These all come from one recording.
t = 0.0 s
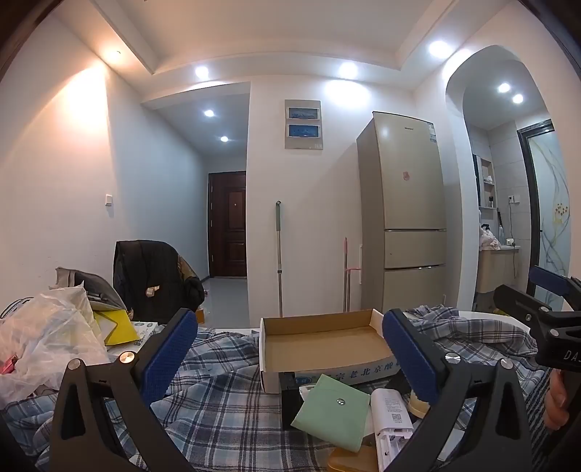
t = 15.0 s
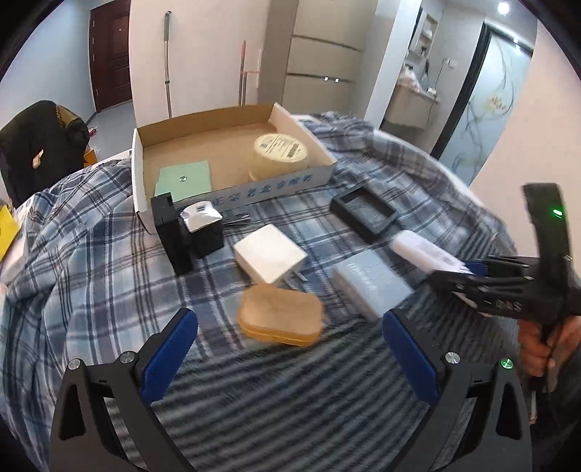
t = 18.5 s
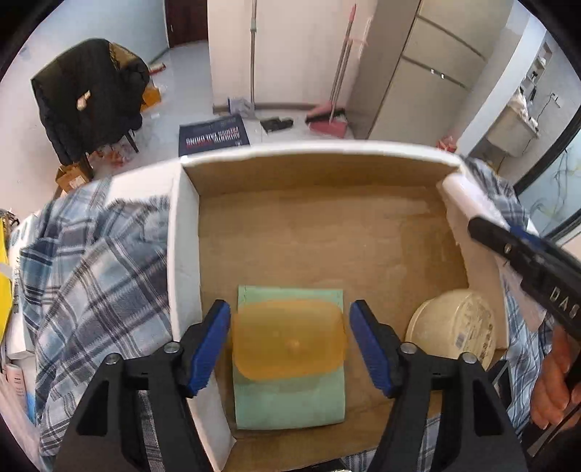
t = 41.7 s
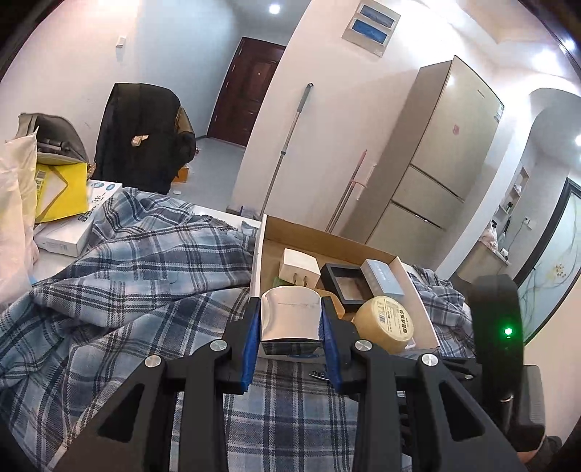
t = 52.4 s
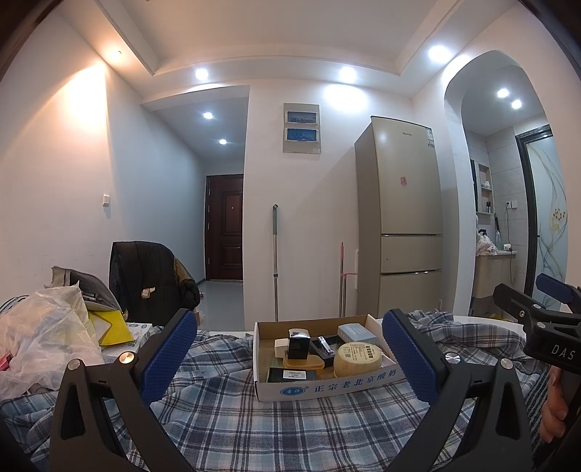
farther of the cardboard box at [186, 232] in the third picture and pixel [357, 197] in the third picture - Pixel [357, 197] in the third picture
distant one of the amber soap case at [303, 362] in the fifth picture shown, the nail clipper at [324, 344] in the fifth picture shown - The nail clipper
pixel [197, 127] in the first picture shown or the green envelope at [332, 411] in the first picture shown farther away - Pixel [197, 127] in the first picture shown
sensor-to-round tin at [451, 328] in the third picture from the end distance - 0.10 m
